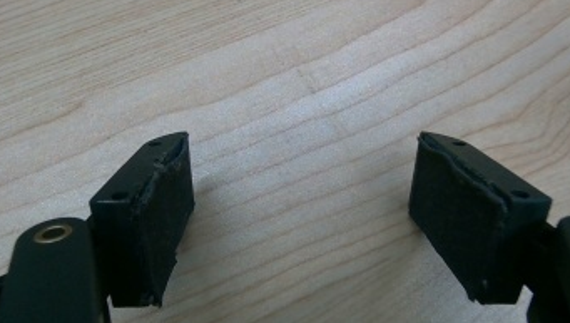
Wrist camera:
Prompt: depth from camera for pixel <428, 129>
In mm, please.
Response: 117 mm.

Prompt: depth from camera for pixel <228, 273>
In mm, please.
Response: 98 mm.

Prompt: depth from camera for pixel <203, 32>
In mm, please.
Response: 130 mm.

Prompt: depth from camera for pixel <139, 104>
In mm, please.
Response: 118 mm.

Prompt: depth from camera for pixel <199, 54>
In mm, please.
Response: 126 mm.

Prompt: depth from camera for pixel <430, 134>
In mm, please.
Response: 89 mm.

